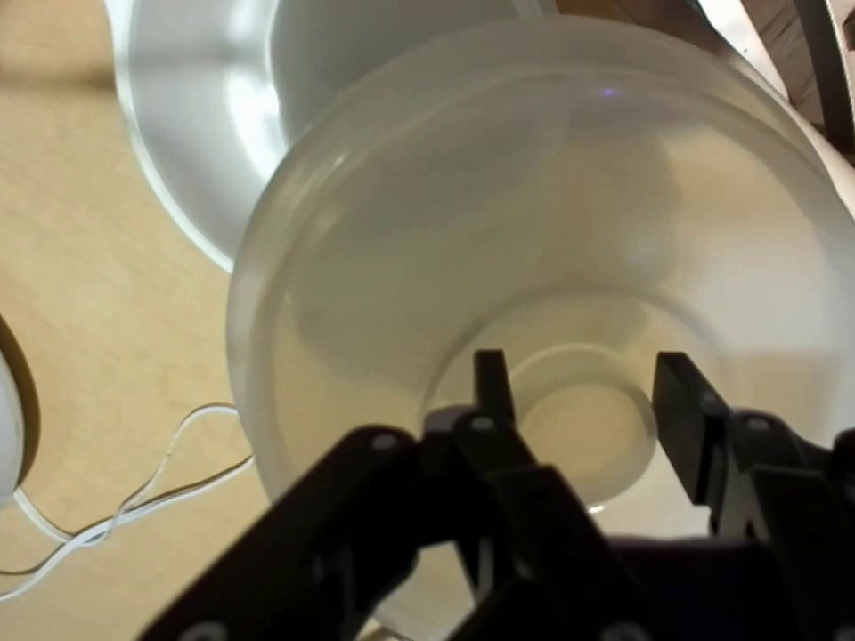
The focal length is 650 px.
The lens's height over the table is thirty-nine centimetres.
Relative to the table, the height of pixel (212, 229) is seven centimetres.
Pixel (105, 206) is zero centimetres above the table.
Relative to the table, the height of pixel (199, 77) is three centimetres.
